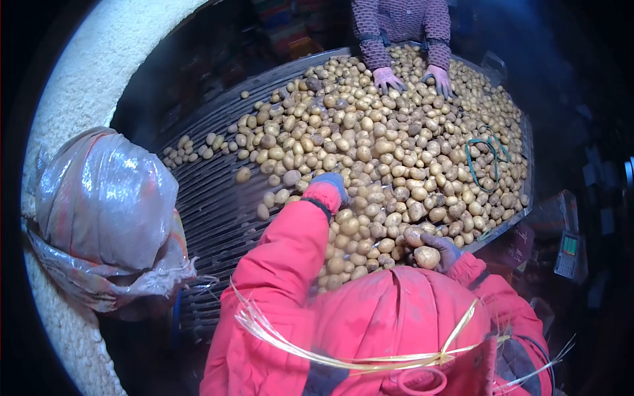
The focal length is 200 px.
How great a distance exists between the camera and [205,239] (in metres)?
0.64

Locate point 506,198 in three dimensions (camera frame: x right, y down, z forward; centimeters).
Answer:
(59.7, -3.4, 49.3)

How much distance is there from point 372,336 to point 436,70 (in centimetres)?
89.9

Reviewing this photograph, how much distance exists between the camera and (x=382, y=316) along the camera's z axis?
0.20 m

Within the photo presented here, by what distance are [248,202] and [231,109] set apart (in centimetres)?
50.3

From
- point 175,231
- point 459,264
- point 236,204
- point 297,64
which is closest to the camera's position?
point 175,231

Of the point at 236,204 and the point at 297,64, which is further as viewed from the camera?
the point at 297,64

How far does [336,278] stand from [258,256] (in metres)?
0.26

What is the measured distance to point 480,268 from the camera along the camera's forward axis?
341 millimetres

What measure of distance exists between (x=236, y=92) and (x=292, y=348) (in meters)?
1.02

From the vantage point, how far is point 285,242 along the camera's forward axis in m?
0.33

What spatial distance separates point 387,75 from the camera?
0.63m

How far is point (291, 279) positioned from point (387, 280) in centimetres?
14.9

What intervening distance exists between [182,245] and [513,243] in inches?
57.07

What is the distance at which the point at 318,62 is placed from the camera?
76.2cm

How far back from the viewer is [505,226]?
484 millimetres

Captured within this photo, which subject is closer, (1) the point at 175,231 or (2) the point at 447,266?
(1) the point at 175,231

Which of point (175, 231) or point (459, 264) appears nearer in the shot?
point (175, 231)

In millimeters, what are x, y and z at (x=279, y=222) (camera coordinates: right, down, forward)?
(-90, 24, 353)

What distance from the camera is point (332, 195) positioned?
16.35 inches

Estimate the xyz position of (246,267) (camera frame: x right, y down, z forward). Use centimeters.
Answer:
(-13.0, 9.2, 28.7)

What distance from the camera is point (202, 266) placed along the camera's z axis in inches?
24.32

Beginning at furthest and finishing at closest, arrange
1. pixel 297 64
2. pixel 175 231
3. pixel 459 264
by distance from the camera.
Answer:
pixel 297 64 > pixel 459 264 > pixel 175 231
